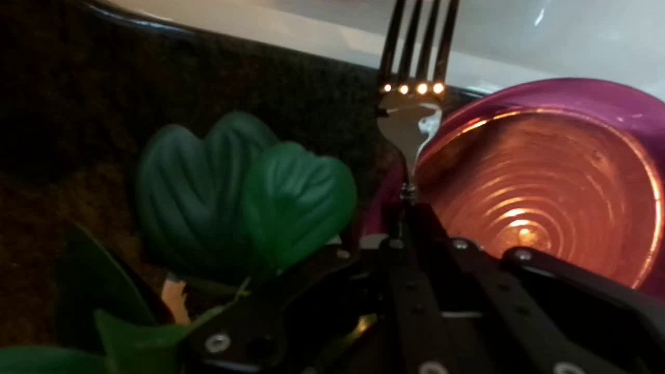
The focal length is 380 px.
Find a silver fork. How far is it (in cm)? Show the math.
Location: (409, 105)
Edge pixels: (381, 93), (441, 102)
Span in the image = √((441 - 381)² + (102 - 93)²) = 61 px
Real span ≈ 2.5 cm
Depth = focal length × real span / span in the image = 380 × 2.5 / 61 = 15.6 cm
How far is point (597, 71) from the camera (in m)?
0.337
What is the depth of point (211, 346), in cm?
8.3
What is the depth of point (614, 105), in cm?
18.4
